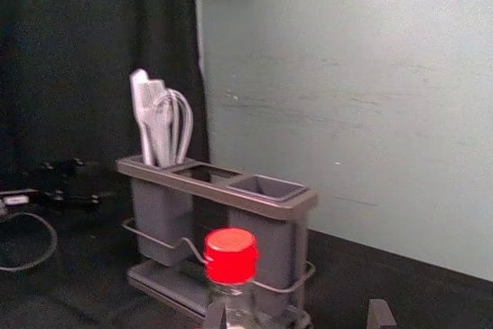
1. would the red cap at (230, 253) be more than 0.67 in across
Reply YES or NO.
YES
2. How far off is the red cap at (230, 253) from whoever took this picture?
19.5 cm
